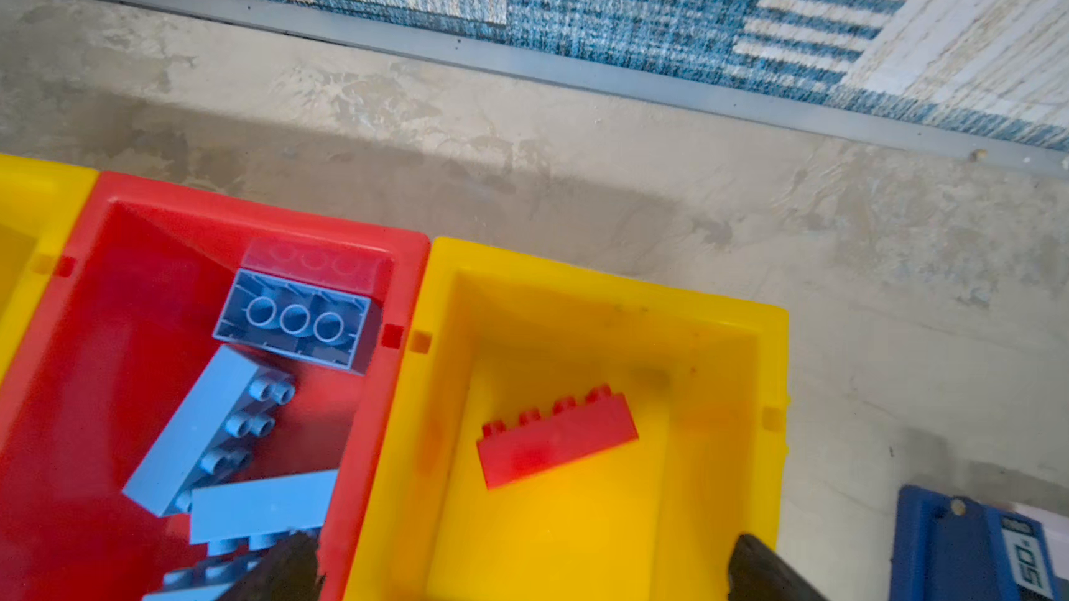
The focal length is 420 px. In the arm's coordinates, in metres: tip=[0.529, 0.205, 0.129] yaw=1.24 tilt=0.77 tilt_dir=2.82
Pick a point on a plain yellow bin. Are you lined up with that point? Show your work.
Plain yellow bin: pixel (544, 591)
Spot straight below the gripper: (520, 521)
Offset right in the image: about 0.010 m
Offset up in the image: about -0.026 m
Image right, in the arm's axes = (cos(yaw), sin(yaw)) = (cos(1.24), sin(1.24)) = (0.325, 0.946)
Image up, in the arm's axes = (-sin(yaw), cos(yaw)) = (-0.946, 0.325)
Move = offset right * image right + offset up * image up = 0.010 * (0.325, 0.946) + (-0.026) * (-0.946, 0.325) = (0.028, 0.001) m
Goal = tip + move = (0.529, 0.205) + (0.028, 0.001) = (0.557, 0.206) m
Distance to move = sqrt(0.028^2 + 0.001^2) = 0.028 m
Lined up (within 0.02 m)? 0.028 >= 0.02, so no
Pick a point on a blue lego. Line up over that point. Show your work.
Blue lego: pixel (200, 451)
Spot straight below the gripper: (520, 521)
Offset right in the image: about -0.126 m
Offset up in the image: about 0.026 m
Image right, in the arm's axes = (cos(yaw), sin(yaw)) = (cos(1.24), sin(1.24)) = (0.325, 0.946)
Image up, in the arm's axes = (-sin(yaw), cos(yaw)) = (-0.946, 0.325)
Move = offset right * image right + offset up * image up = -0.126 * (0.325, 0.946) + 0.026 * (-0.946, 0.325) = (-0.066, -0.111) m
Goal = tip + move = (0.529, 0.205) + (-0.066, -0.111) = (0.463, 0.094) m
Distance to move = sqrt((-0.066)^2 + (-0.111)^2) = 0.129 m
Already lined up (within 0.02 m)? 0.129 >= 0.02, so no
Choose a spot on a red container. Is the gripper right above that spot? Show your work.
Red container: pixel (51, 555)
Spot straight below the gripper: (520, 521)
Offset right in the image: about -0.161 m
Offset up in the image: about -0.006 m
Image right, in the arm's axes = (cos(yaw), sin(yaw)) = (cos(1.24), sin(1.24)) = (0.325, 0.946)
Image up, in the arm's axes = (-sin(yaw), cos(yaw)) = (-0.946, 0.325)
Move = offset right * image right + offset up * image up = -0.161 * (0.325, 0.946) + (-0.006) * (-0.946, 0.325) = (-0.047, -0.154) m
Goal = tip + move = (0.529, 0.205) + (-0.047, -0.154) = (0.482, 0.051) m
Distance to move = sqrt((-0.047)^2 + (-0.154)^2) = 0.161 m
Lined up (within 0.02 m)? 0.161 >= 0.02, so no
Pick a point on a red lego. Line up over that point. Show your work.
Red lego: pixel (586, 427)
Spot straight below the gripper: (520, 521)
Offset right in the image: about 0.026 m
Offset up in the image: about 0.035 m
Image right, in the arm's axes = (cos(yaw), sin(yaw)) = (cos(1.24), sin(1.24)) = (0.325, 0.946)
Image up, in the arm's axes = (-sin(yaw), cos(yaw)) = (-0.946, 0.325)
Move = offset right * image right + offset up * image up = 0.026 * (0.325, 0.946) + 0.035 * (-0.946, 0.325) = (-0.025, 0.036) m
Goal = tip + move = (0.529, 0.205) + (-0.025, 0.036) = (0.504, 0.241) m
Distance to move = sqrt((-0.025)^2 + 0.036^2) = 0.044 m
Already lined up (within 0.02 m)? 0.044 >= 0.02, so no
